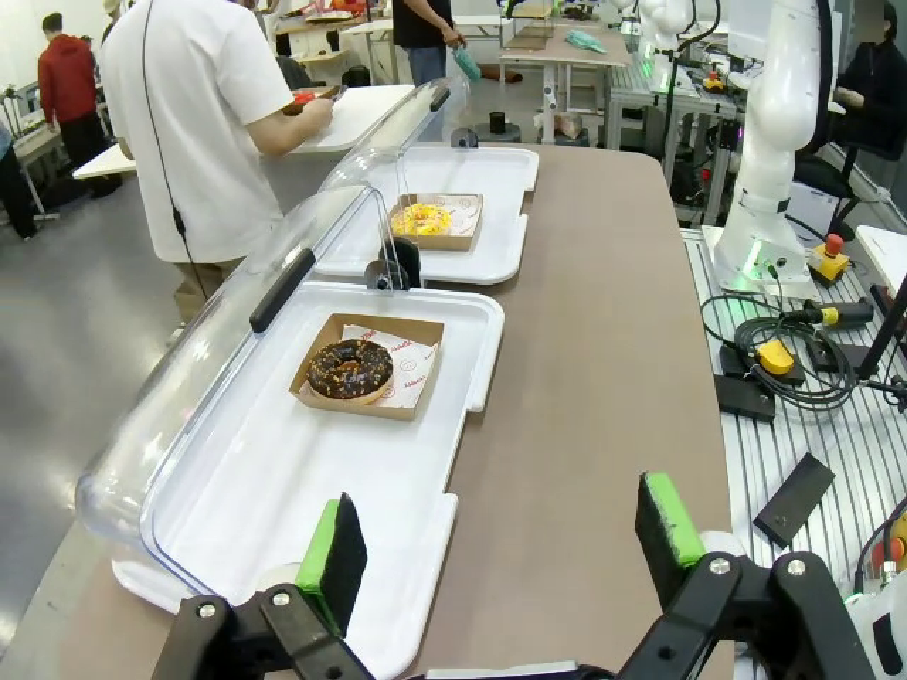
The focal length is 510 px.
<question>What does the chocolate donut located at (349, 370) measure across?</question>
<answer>Best guess: 9.1 centimetres.</answer>
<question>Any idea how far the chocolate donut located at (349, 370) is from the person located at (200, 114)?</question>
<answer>About 63.5 centimetres apart.</answer>
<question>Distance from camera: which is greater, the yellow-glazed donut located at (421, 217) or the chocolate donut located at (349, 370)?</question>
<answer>The yellow-glazed donut is the farther one.</answer>
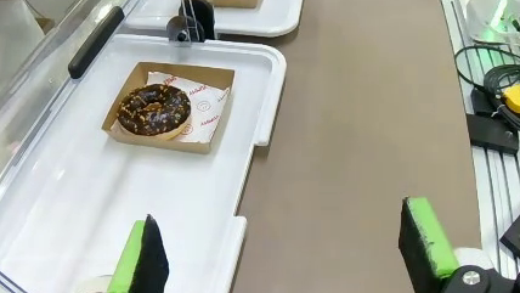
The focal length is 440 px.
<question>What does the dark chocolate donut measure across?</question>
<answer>Best guess: 9.3 centimetres.</answer>
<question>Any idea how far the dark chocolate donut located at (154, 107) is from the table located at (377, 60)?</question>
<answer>About 32.9 centimetres apart.</answer>
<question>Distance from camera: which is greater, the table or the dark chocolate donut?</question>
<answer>The table is the farther one.</answer>
